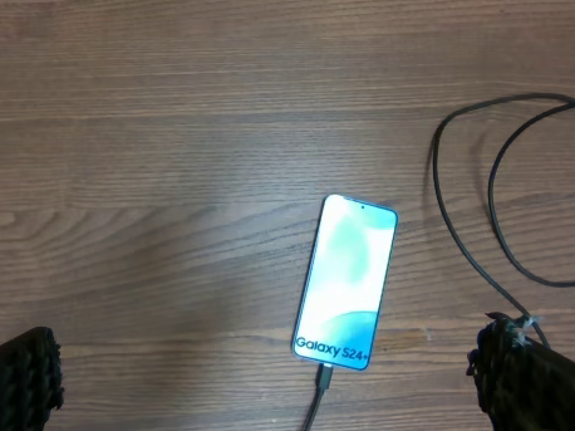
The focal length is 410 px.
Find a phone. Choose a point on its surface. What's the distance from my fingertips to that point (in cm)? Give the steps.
Where the fingertips would meet: pixel (251, 350), depth ≈ 9.5 cm
Phone: pixel (339, 307), depth ≈ 38.9 cm
Forward = object depth - fingertip depth = 38.9 - 9.5 = 29.4 cm
Right of the fingertips ≈ 8.1 cm
Down from the fingertips ≈ 6.3 cm
Straight-line distance = √(forward² + right² + down²) = √(29.4² + 8.1² + 6.3²) = 31.1 cm
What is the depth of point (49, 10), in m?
0.403
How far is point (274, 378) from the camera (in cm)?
38.4
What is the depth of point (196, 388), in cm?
37.7
